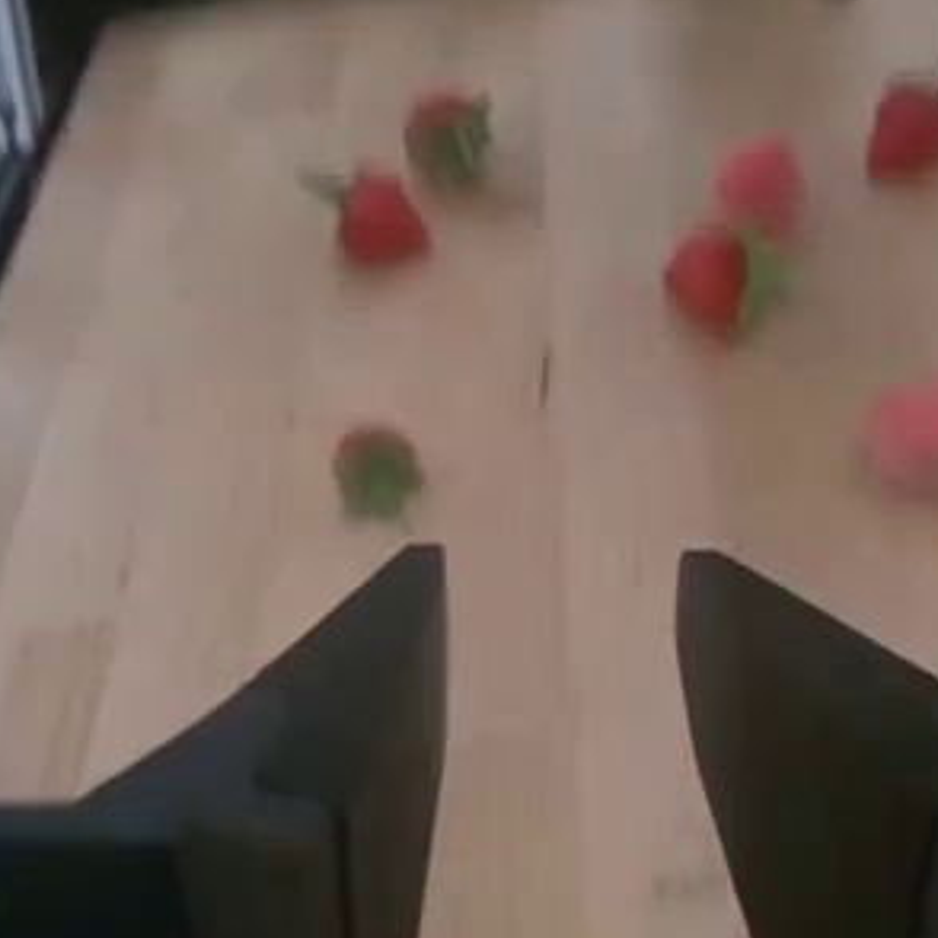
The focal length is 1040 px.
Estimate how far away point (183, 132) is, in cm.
48.4
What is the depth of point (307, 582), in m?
0.319
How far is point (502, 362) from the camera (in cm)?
35.9
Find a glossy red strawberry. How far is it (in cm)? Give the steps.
Pixel: (448, 132)
Opposite edges: (446, 90), (446, 186)
Apparent size = 186 − 90 = 96 px
Physical size ≈ 3.7 cm
Distance from the camera = focal length × physical size / apparent size = 1040 × 3.7 / 96 = 40.1 cm
